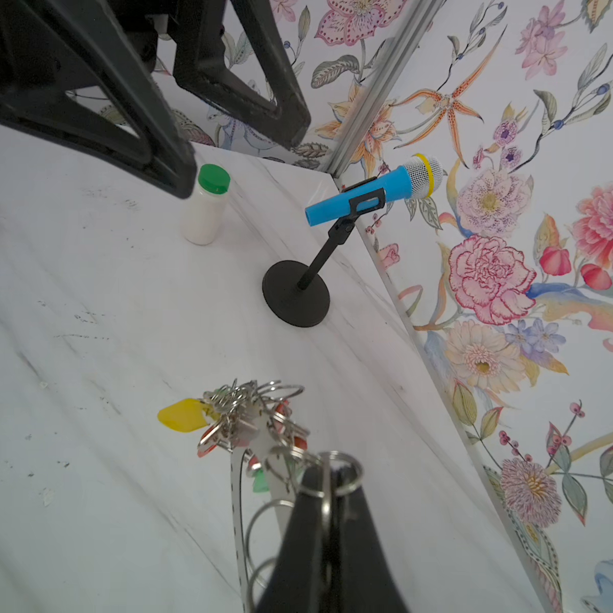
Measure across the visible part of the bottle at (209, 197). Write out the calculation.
Actual size ≈ 11.4 cm
Edge pixels: (193, 243), (221, 167)
Size in pixels = √((221 - 193)² + (243 - 167)²) = 81 px
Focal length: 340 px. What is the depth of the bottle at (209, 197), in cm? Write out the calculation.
Depth = focal length · actual size / size in pixels = 340 · 11.4 / 81 = 47.9 cm
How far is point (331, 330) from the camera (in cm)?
55.2
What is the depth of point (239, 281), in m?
0.52
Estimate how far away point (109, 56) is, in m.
0.09
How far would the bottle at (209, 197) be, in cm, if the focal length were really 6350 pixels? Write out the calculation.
Depth = focal length · actual size / size in pixels = 6350 · 11.4 / 81 = 893.7 cm
